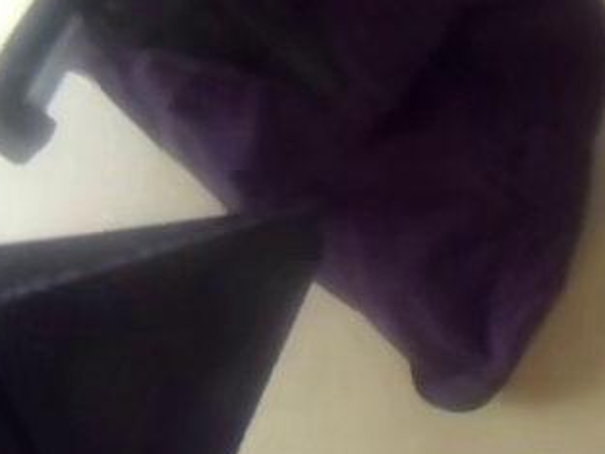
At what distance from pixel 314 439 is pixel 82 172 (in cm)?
18.6

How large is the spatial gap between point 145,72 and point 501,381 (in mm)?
205

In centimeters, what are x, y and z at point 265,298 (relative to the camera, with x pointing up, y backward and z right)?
(-1.1, -10.1, -0.6)

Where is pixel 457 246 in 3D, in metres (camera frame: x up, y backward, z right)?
(-0.008, -0.251, 0.059)

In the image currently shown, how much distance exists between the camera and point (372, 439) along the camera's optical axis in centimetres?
30.2

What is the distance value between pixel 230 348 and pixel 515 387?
0.222 meters

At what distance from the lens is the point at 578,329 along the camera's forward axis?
273 millimetres

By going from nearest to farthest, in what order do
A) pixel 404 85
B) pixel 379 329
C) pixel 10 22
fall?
pixel 404 85
pixel 379 329
pixel 10 22

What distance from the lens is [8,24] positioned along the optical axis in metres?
0.400

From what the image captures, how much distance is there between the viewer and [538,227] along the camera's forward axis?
24.4 centimetres

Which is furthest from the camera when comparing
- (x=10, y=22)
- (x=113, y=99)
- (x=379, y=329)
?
(x=10, y=22)

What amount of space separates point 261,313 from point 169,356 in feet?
0.078

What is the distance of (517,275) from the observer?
0.250 metres

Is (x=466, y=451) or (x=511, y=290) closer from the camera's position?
(x=511, y=290)

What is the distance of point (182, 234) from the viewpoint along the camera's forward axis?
0.082 metres

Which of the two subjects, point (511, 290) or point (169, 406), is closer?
point (169, 406)

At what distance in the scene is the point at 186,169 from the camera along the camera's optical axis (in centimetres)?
33.4

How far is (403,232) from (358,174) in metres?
0.028

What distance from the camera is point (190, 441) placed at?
0.082 m

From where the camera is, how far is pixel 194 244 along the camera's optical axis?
0.266 feet

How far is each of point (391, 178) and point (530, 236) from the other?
58 mm

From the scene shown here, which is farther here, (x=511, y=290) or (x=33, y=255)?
(x=511, y=290)

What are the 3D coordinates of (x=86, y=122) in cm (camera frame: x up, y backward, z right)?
(5.1, -36.7, -12.7)
